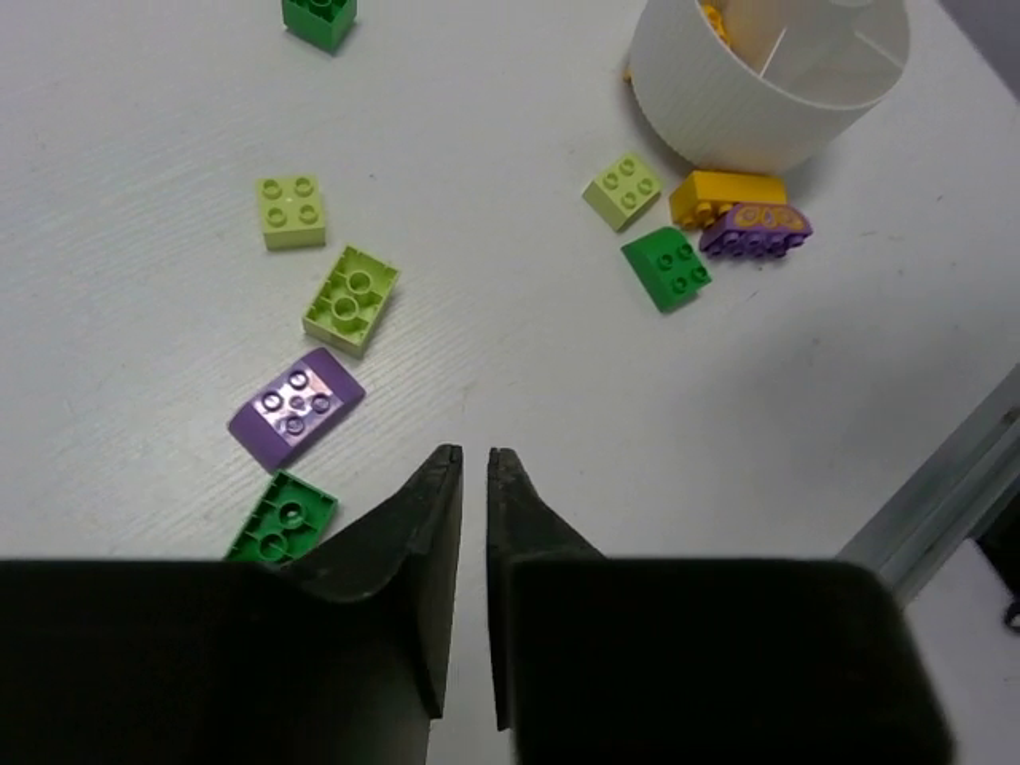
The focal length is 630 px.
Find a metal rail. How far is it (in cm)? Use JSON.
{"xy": [942, 486], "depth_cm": 41.0}
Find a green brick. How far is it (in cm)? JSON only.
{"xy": [281, 518], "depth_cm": 29.0}
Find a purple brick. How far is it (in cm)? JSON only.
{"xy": [297, 410], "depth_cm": 30.1}
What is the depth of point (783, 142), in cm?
36.3
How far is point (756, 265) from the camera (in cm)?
41.3
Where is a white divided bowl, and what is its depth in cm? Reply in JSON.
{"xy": [749, 121], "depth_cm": 35.2}
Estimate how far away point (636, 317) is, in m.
0.381
